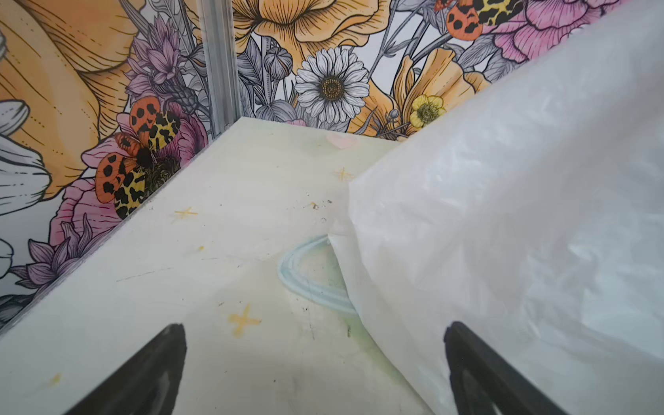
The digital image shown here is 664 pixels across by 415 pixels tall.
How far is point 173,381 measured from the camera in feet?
0.29

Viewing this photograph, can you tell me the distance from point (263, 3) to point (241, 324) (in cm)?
42.7

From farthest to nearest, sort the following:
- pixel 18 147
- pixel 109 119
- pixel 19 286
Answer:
pixel 109 119 > pixel 19 286 > pixel 18 147

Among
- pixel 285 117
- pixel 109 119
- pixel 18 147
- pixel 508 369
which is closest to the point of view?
pixel 508 369

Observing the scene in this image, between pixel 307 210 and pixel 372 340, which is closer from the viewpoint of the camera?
pixel 372 340

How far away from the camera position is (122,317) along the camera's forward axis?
0.632 feet

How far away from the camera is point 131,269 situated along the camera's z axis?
221mm

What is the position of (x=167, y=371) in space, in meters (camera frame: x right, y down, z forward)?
(-0.051, 0.047, 0.083)

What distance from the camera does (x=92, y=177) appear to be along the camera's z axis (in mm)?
264

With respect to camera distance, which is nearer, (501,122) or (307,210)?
(501,122)

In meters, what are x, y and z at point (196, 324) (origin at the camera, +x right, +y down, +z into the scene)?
(-0.100, 0.080, 0.196)

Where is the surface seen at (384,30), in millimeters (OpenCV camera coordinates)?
(79, -252, 393)

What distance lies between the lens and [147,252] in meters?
0.23

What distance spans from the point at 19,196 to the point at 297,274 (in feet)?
0.79

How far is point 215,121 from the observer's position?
0.47 m

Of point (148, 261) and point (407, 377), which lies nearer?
point (407, 377)

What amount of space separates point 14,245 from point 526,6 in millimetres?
614

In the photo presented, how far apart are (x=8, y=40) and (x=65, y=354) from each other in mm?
217

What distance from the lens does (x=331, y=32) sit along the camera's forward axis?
0.40 metres

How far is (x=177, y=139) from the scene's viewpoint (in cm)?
38.6

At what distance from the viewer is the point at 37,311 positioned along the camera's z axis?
0.19 m

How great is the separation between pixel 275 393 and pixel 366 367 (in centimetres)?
6.2

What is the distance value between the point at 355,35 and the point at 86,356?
1.504 ft
